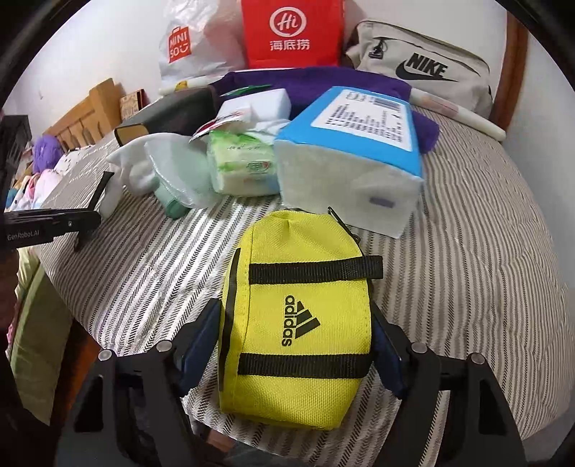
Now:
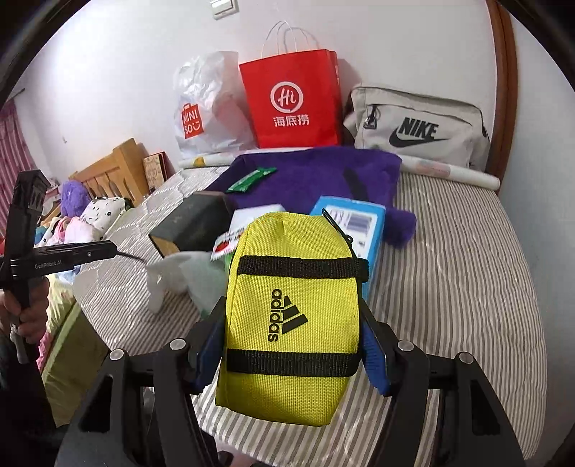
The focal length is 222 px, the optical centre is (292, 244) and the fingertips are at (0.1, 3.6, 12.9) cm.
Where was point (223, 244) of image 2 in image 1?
[208, 124]
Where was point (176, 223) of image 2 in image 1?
[150, 109]
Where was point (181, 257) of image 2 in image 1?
[151, 138]
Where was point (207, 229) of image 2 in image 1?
[189, 120]
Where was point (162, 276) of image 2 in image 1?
[123, 167]
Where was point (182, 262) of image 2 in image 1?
[150, 142]
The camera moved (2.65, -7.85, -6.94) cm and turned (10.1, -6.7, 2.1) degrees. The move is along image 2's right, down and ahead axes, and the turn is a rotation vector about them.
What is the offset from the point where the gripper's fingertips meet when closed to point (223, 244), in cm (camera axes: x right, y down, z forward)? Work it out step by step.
Match in image 1: (208, 124)
Lens distortion: too large to triangulate
Depth by eye ≈ 28.0 cm
Right of the camera ≈ -8.9 cm
Down from the camera ≈ -0.1 cm
From the fingertips = (right, down, depth) − fingertips = (-8.9, -0.1, 28.0) − (0.1, 3.6, 12.9) = (-9.0, -3.7, 15.1) cm
Between the fingers? no
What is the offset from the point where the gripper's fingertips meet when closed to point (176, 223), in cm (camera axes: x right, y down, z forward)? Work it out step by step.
Match in image 1: (150, 109)
Lens distortion: too large to triangulate
Depth by eye ≈ 29.1 cm
Right of the camera ≈ -16.9 cm
Down from the camera ≈ -3.1 cm
From the fingertips = (right, down, depth) − fingertips = (-16.9, -3.1, 29.1) − (0.1, 3.6, 12.9) = (-17.0, -6.7, 16.2) cm
Between the fingers? no
